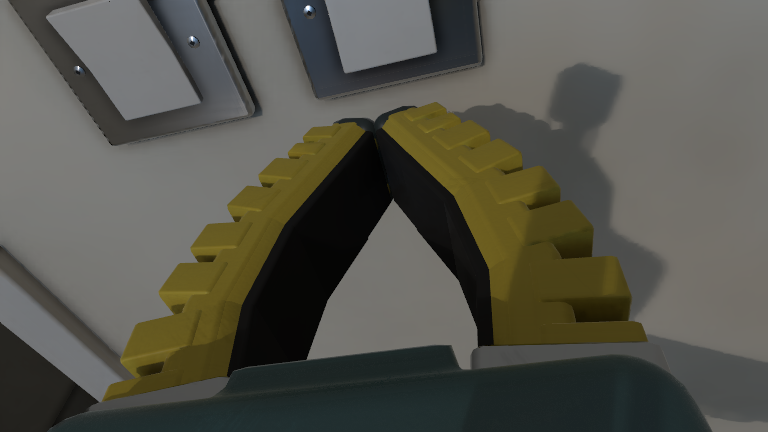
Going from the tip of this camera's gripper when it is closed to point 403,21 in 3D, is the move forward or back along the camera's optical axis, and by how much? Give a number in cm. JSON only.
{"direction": "forward", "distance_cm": 6.2}

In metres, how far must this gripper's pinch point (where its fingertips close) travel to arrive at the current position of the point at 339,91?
0.104

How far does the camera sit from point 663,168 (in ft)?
0.884

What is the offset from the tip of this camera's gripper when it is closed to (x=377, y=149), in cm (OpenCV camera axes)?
(-0.2, -0.2, -0.8)

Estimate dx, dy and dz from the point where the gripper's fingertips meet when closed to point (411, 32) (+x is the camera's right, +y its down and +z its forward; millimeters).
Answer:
(12, -64, 64)

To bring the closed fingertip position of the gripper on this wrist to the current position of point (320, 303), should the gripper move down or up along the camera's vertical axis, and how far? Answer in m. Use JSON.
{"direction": "down", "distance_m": 0.039}

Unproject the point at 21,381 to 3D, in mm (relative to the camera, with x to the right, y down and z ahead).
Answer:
(-1230, 562, 1550)

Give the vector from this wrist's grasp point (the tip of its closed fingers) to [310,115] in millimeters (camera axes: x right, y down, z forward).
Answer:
(-40, -38, 111)

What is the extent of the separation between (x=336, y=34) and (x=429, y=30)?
42 mm

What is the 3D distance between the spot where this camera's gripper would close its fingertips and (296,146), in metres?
0.028

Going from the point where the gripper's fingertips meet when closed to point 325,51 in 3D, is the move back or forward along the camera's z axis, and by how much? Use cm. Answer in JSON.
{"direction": "forward", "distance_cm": 7.8}

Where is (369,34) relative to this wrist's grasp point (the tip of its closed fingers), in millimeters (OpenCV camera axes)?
(-7, -64, 65)

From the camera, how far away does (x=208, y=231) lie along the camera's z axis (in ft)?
0.334

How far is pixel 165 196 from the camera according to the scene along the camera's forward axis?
28.7cm

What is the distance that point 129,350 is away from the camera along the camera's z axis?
3.10 inches

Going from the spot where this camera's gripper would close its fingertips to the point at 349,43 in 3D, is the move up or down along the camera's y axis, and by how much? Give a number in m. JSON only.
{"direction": "up", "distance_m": 0.061}

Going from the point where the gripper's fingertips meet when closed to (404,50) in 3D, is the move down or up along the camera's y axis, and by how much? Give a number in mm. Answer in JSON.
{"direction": "up", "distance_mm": 57}

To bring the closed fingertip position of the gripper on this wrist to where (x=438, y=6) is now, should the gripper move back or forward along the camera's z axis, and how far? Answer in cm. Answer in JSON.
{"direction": "forward", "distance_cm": 6.5}

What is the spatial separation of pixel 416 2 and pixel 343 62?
0.041 metres

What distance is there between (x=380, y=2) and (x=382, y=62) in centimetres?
2.5
